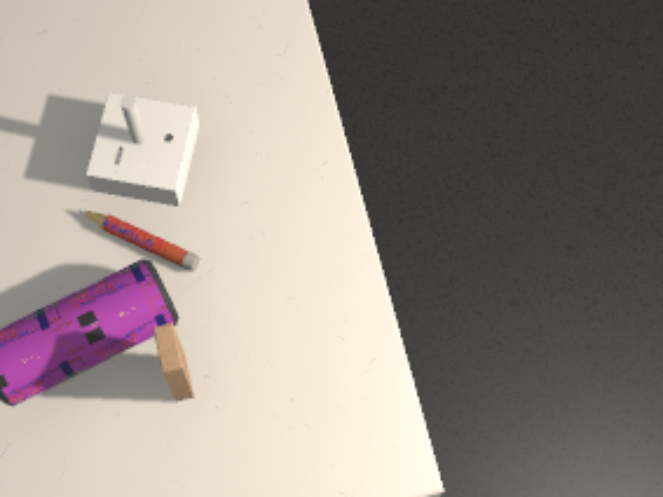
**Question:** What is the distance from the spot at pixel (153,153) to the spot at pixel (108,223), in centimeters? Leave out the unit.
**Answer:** 6

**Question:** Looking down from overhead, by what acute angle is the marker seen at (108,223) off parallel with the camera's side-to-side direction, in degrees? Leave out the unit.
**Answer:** 25

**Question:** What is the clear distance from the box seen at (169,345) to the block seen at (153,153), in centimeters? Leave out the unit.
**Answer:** 12

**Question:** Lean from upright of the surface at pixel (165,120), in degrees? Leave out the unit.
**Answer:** 90

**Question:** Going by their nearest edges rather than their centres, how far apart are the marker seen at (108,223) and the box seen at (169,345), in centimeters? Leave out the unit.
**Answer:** 6

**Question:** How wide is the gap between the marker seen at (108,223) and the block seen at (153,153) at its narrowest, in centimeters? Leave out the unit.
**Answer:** 2

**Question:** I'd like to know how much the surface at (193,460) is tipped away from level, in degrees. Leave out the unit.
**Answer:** 0

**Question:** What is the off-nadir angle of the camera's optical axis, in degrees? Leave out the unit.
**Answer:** 20

